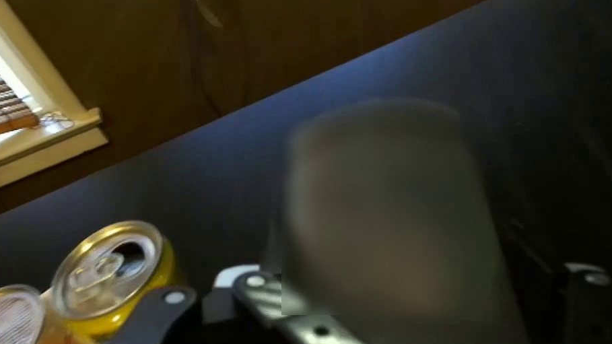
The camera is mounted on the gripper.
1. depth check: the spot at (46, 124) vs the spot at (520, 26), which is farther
The spot at (46, 124).
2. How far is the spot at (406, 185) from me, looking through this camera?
0.142 m.
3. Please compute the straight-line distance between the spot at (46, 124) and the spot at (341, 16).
0.665 m.
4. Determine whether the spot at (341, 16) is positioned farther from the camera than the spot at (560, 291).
Yes.
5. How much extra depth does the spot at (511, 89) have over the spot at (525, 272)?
0.309 m.
